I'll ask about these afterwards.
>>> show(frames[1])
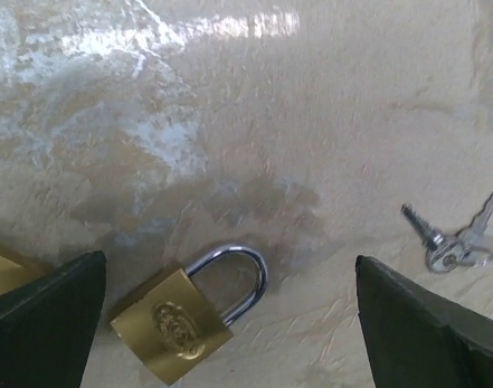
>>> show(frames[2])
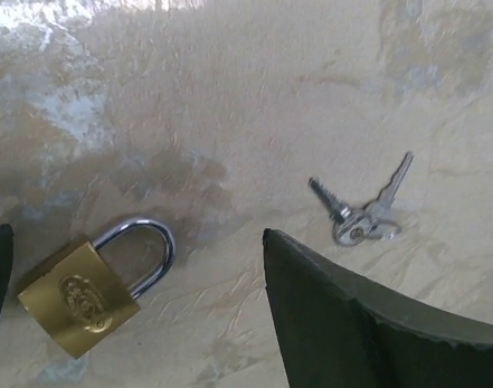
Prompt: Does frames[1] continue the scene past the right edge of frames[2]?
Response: no

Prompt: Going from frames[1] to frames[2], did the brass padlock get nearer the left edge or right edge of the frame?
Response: left edge

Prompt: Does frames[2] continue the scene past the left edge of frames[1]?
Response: no

